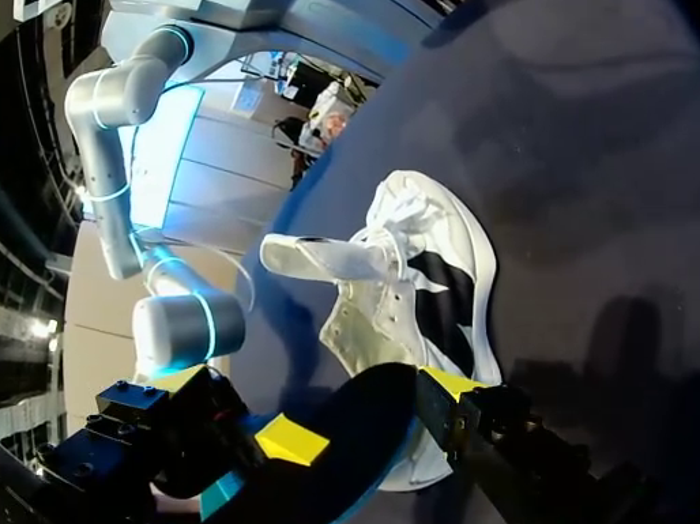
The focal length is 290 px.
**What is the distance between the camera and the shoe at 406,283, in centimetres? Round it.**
around 19 cm

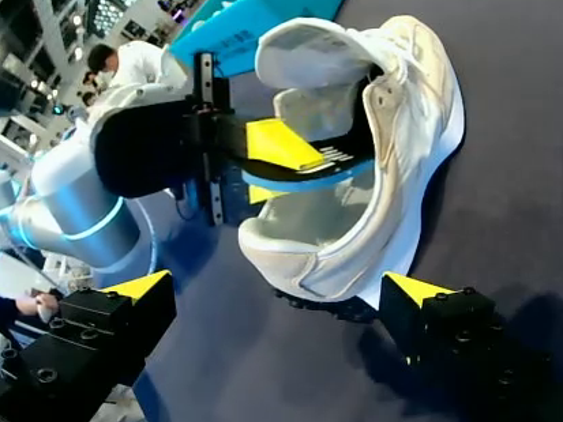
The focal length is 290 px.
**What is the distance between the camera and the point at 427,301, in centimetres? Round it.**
around 8 cm

